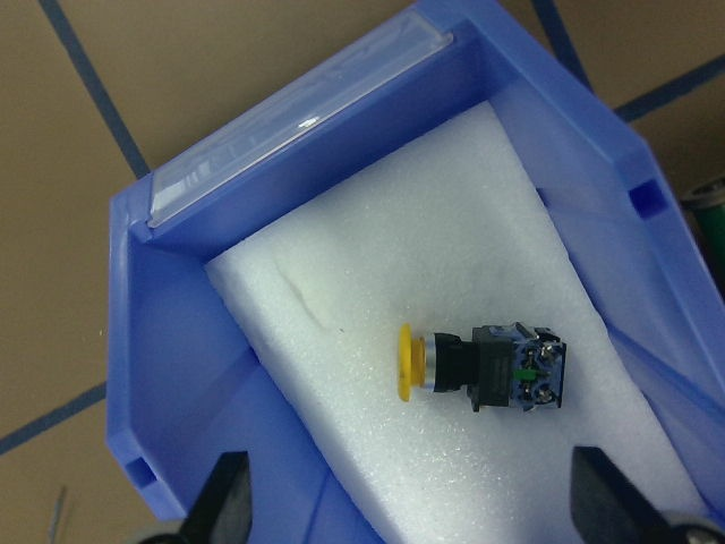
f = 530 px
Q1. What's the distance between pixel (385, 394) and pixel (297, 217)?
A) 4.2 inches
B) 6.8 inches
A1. A)

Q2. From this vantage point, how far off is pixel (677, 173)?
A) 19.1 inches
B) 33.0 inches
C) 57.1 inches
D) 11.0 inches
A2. D)

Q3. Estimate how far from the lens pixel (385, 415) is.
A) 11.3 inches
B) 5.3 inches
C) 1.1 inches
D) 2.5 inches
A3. A)

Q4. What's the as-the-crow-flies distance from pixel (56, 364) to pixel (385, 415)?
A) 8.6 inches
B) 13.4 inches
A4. A)

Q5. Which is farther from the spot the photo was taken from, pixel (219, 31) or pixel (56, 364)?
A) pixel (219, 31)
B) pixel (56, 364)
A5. B)

